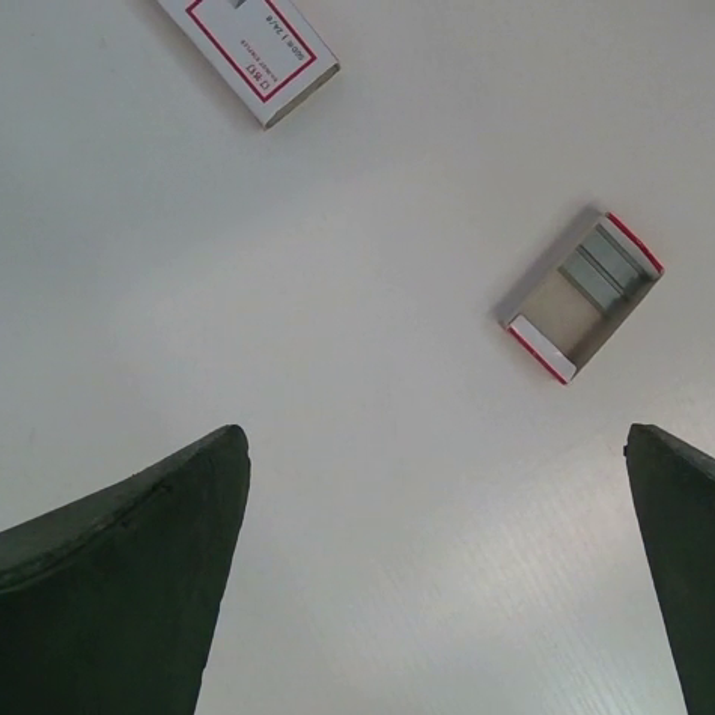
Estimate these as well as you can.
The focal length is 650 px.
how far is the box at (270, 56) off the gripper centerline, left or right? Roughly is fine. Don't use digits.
Six centimetres left
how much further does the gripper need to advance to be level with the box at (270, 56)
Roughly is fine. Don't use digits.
Sixteen centimetres
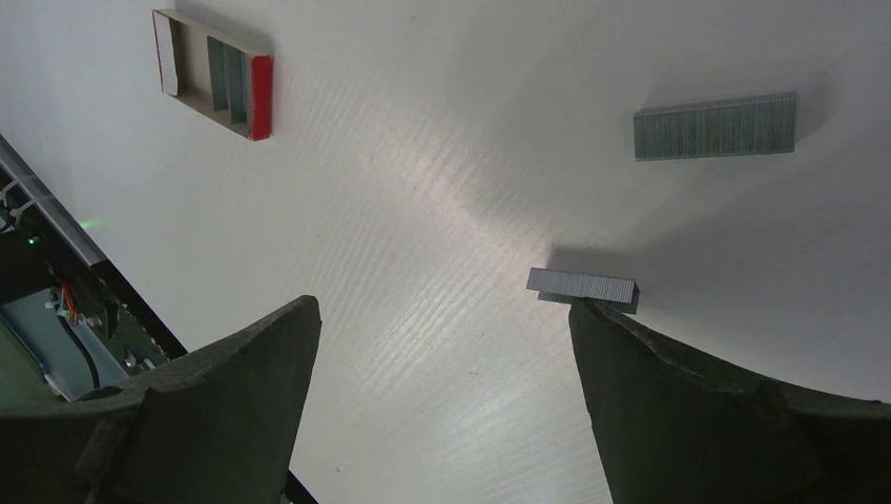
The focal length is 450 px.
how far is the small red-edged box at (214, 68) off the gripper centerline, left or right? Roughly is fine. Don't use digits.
Ten centimetres left
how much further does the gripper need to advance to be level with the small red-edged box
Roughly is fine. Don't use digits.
Eleven centimetres
